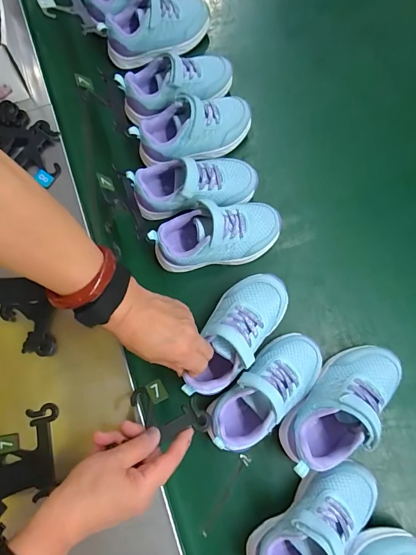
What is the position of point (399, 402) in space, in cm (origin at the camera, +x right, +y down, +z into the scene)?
(23.0, 15.2, 44.8)

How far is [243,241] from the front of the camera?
455 mm

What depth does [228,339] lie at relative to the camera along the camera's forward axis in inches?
14.92

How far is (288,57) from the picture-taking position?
57.1cm

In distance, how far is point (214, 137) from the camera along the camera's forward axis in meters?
0.499

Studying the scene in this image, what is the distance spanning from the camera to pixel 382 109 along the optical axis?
0.570m

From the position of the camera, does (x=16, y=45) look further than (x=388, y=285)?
Yes

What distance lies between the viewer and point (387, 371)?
1.373 ft

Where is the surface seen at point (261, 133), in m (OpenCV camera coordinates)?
(0.077, -0.210, 0.537)

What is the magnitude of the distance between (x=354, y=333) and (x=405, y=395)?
91 mm

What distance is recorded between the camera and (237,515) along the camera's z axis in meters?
0.416

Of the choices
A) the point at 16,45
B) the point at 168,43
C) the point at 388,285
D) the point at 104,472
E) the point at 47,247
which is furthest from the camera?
the point at 16,45

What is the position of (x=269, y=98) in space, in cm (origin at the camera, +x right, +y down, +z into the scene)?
(9.1, -26.9, 55.4)

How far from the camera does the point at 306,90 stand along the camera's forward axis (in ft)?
1.836

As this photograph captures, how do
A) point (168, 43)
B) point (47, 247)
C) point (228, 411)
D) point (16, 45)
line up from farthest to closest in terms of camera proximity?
point (16, 45)
point (168, 43)
point (228, 411)
point (47, 247)

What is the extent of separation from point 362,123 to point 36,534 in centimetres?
62.8

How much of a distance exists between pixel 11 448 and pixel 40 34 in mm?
586

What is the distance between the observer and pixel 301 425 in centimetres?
39.6

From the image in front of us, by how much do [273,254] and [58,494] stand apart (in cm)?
36.0

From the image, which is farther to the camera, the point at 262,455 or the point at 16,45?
the point at 16,45

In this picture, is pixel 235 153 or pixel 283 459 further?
pixel 235 153

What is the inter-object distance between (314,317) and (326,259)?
0.082 metres

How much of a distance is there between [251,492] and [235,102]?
0.500m
